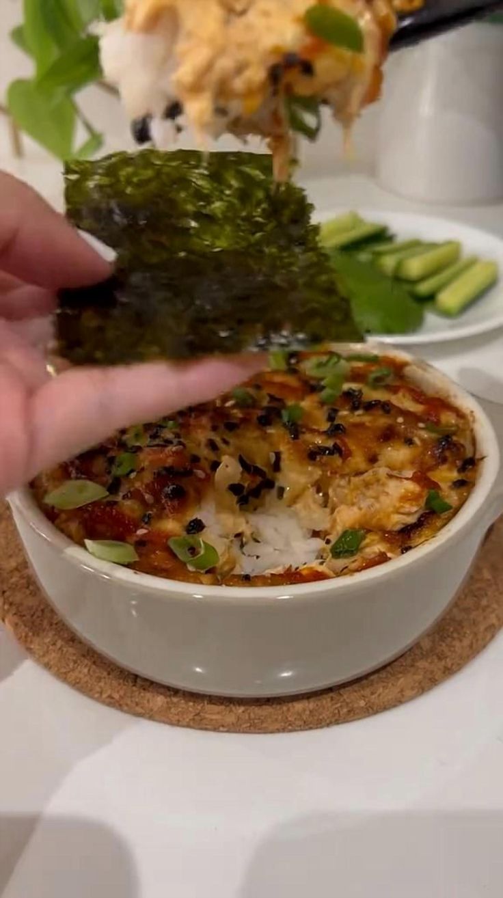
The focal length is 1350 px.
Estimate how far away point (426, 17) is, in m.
0.379
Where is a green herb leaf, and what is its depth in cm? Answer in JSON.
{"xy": [376, 297], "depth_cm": 59.3}
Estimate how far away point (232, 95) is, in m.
0.384
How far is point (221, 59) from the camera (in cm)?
37.6
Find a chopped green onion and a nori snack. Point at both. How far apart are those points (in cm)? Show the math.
Chopped green onion: pixel (74, 495), depth ≈ 42.7 cm
Nori snack: pixel (197, 260), depth ≈ 45.0 cm
Difference in the image plane ≈ 8.6 cm
Depth difference = 45.0 - 42.7 = 2.3 cm
Total distance = sqrt(difference in the image plane^2 + depth difference^2) = sqrt(8.6^2 + 2.3^2) = 8.9 cm
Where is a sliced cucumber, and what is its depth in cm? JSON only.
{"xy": [429, 262], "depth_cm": 63.6}
